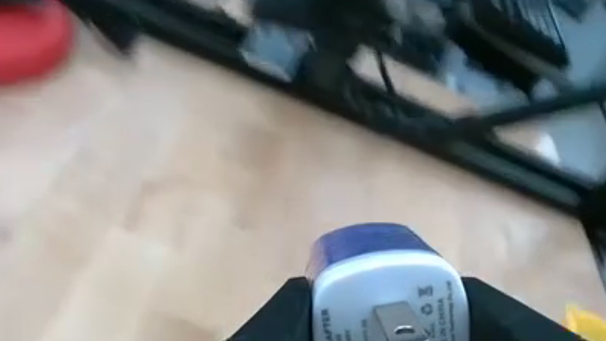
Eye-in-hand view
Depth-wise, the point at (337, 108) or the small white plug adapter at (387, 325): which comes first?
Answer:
the small white plug adapter at (387, 325)
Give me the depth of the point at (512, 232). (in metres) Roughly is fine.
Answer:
~0.50 metres
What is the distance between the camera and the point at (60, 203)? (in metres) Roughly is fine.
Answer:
~0.34 metres
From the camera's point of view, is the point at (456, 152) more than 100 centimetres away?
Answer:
no
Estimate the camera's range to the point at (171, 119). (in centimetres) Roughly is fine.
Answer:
~44 centimetres
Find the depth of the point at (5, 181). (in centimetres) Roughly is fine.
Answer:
~34 centimetres
